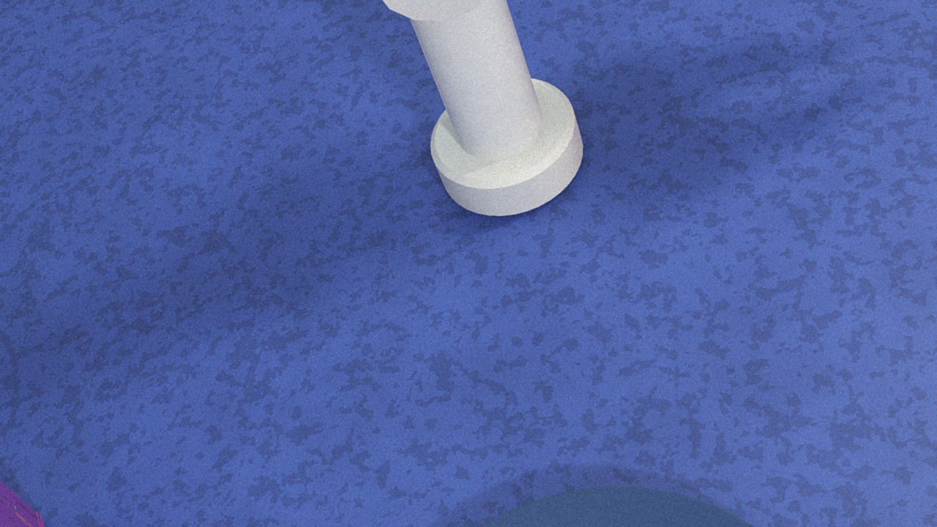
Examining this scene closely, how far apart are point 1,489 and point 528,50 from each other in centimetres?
45.1

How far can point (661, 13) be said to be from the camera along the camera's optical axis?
35.45 inches

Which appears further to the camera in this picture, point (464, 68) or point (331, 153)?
point (331, 153)

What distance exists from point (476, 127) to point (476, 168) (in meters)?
0.032

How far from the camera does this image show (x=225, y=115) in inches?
37.68

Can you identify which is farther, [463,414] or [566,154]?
[566,154]

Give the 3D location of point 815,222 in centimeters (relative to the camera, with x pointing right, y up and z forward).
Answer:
(20.4, 2.4, 76.1)

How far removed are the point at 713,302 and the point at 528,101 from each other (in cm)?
16.7

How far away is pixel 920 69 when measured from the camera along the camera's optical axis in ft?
2.656

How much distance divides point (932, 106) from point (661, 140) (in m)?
0.165

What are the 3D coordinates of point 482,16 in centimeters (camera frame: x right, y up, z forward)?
(0.8, 13.8, 72.5)

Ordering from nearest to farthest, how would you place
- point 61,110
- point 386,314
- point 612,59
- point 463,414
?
point 463,414 → point 386,314 → point 612,59 → point 61,110

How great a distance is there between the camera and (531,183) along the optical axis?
80.2 cm

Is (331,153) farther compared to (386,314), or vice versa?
(331,153)

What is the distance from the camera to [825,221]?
760 millimetres

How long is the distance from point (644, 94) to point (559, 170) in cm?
9.4

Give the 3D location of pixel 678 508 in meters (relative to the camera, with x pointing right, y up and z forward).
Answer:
(0.105, -0.123, 0.651)

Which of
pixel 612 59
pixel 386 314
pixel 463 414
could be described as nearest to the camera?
pixel 463 414

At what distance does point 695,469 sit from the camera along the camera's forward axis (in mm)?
686

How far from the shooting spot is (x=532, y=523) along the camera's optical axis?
66.9 cm

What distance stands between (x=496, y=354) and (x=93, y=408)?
0.864ft

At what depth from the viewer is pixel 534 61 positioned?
0.905 m

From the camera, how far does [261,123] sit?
941 millimetres
